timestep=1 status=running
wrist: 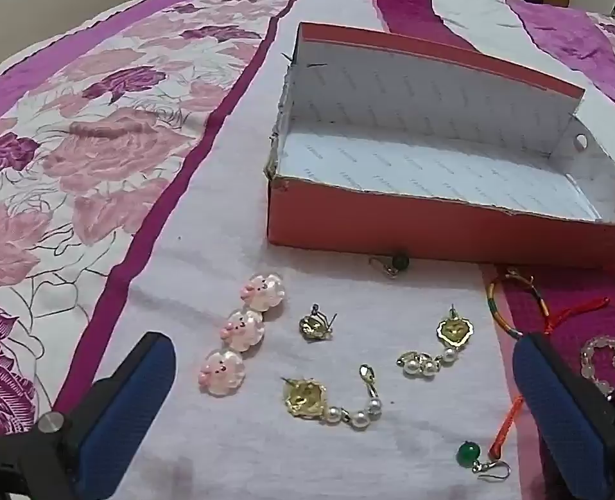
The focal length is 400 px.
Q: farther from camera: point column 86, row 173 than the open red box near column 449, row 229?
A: yes
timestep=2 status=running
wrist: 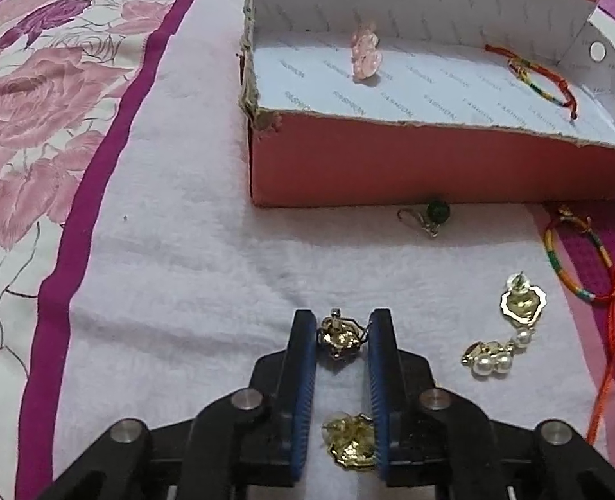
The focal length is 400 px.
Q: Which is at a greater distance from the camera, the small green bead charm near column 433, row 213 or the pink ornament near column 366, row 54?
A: pink ornament
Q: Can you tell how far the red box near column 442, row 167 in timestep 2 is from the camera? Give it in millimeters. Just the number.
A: 140
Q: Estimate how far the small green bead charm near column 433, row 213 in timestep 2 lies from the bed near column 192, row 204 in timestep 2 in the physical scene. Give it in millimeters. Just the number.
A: 97
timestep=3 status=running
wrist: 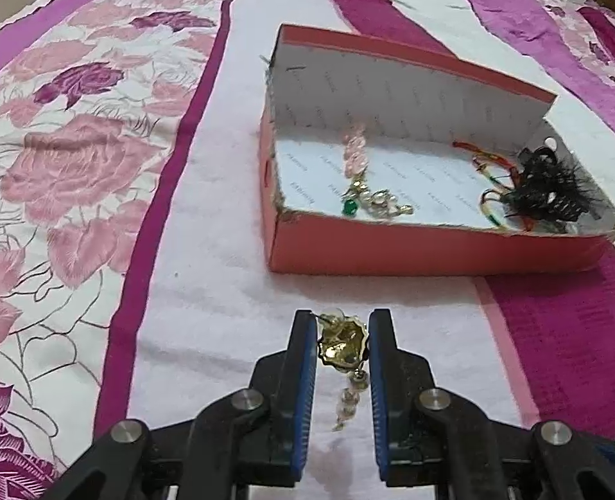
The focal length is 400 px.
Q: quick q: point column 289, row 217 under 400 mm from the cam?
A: yes
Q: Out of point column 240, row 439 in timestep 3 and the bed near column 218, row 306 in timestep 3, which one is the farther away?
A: bed near column 218, row 306 in timestep 3
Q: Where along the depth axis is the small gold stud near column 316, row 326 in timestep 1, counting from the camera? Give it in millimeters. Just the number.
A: 186
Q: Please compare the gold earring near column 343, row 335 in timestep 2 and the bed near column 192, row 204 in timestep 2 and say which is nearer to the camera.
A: gold earring
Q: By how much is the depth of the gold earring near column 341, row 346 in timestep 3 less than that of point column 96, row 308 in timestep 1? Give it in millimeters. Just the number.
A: 63
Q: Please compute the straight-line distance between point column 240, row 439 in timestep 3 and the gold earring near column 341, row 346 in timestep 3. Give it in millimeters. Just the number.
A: 52
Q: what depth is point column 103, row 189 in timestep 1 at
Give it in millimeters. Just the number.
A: 249
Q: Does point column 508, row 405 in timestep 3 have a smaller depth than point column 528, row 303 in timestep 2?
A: no
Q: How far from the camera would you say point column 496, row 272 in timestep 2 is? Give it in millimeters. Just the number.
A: 145
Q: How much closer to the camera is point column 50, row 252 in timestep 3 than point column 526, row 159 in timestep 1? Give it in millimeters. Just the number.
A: 135
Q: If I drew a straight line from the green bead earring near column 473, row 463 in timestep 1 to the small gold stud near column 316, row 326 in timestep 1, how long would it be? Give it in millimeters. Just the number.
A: 97
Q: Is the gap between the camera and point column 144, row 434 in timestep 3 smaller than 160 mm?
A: yes
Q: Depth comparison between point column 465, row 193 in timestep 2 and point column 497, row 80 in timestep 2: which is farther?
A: point column 497, row 80 in timestep 2
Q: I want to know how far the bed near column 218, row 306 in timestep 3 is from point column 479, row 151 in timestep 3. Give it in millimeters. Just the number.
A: 290
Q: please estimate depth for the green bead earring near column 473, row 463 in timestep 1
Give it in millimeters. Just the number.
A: 139
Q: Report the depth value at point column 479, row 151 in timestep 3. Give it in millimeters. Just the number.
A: 350
